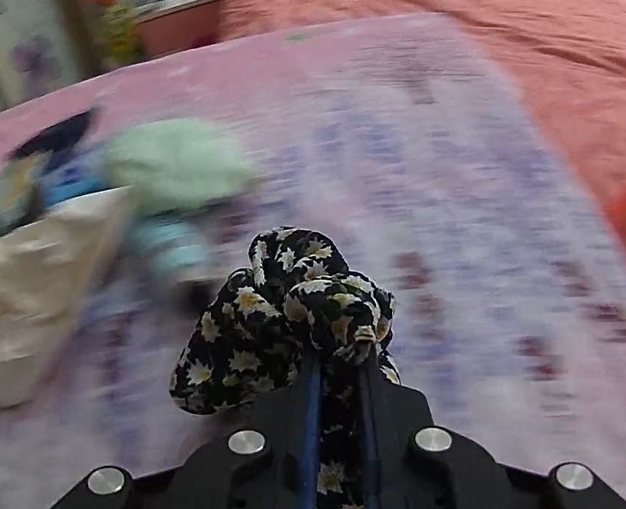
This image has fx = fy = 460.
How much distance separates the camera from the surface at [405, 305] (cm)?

Around 17.2 cm

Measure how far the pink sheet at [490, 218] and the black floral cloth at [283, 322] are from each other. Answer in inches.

Around 4.9 in

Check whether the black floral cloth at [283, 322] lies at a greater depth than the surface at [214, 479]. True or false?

True

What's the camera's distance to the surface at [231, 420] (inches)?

Around 5.9 in

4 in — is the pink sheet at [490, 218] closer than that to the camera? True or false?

False

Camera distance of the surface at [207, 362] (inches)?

Around 5.0 in

